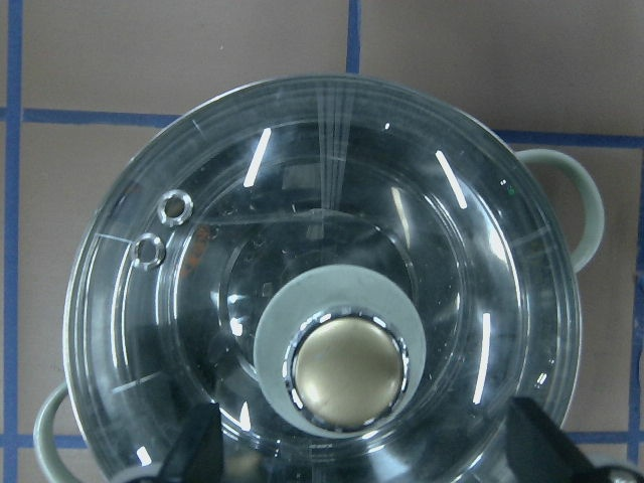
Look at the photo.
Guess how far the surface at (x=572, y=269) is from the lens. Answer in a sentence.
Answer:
From where the picture was taken, the surface at (x=572, y=269) is about 22.4 cm away.
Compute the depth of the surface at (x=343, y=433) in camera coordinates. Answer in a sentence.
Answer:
The image puts the surface at (x=343, y=433) at a depth of 16.6 cm.
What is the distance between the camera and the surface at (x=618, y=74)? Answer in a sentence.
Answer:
From the lens, the surface at (x=618, y=74) is about 35.9 cm away.
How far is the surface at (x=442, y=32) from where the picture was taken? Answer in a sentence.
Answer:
From the lens, the surface at (x=442, y=32) is about 34.9 cm away.
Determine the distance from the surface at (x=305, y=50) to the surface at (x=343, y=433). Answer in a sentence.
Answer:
distance from the surface at (x=305, y=50) to the surface at (x=343, y=433) is roughly 27.4 cm
